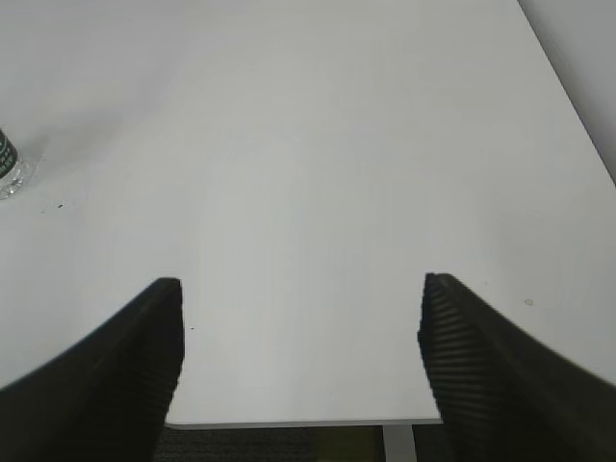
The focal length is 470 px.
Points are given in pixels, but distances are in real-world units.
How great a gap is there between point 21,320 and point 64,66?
304mm

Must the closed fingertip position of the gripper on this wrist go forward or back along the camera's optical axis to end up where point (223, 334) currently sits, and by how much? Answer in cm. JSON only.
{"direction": "forward", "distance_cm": 23.5}

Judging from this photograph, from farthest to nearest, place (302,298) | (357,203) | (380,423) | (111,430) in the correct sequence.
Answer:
(357,203)
(302,298)
(380,423)
(111,430)

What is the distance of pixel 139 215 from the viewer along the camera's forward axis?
417mm

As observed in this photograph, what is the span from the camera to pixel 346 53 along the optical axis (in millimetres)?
567

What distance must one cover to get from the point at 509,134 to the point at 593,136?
0.109m

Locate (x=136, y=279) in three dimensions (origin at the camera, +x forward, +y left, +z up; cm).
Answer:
(38.0, 13.9, -5.3)

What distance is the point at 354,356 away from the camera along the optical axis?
0.351 metres

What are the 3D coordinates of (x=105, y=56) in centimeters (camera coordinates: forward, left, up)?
(54.5, 23.4, 18.0)

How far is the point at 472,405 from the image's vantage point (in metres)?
0.093

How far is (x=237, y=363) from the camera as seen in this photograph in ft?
1.129

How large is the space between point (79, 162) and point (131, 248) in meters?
0.116

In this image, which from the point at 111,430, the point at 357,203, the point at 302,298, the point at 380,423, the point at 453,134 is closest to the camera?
the point at 111,430

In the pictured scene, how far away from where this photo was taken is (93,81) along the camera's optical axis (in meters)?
0.518

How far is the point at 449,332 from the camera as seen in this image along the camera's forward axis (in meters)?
0.103

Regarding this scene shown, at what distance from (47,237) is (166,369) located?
0.348m

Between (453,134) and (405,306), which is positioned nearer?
(405,306)

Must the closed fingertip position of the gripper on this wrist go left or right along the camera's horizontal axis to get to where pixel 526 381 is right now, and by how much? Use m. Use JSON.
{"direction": "right", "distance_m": 0.035}

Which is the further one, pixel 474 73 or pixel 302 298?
pixel 474 73

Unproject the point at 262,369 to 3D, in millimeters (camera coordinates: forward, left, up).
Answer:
(343, 35, -113)

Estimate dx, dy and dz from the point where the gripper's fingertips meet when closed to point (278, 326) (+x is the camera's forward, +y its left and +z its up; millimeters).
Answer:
(241, 23, -61)

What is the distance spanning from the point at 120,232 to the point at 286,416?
0.206 m

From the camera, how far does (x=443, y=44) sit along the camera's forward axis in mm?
586

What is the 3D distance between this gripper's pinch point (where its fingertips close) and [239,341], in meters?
0.248

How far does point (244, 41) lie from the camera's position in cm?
57.2

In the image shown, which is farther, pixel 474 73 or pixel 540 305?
pixel 474 73

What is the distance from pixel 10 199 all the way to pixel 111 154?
0.093 metres
